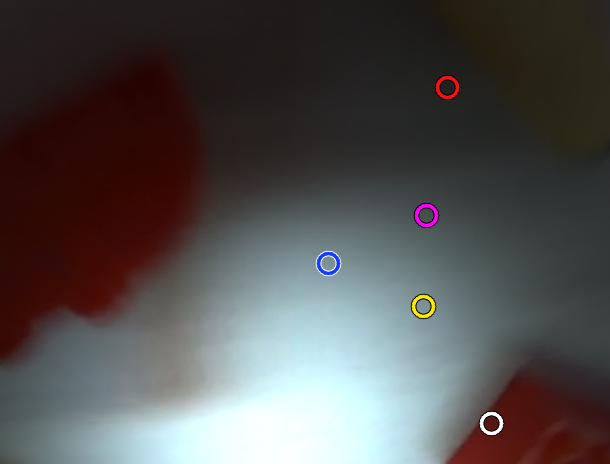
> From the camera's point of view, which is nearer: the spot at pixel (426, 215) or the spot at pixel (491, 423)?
The spot at pixel (426, 215)
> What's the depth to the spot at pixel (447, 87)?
12.3cm
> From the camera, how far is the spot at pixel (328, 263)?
13.2cm
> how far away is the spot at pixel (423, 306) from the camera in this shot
14.1cm
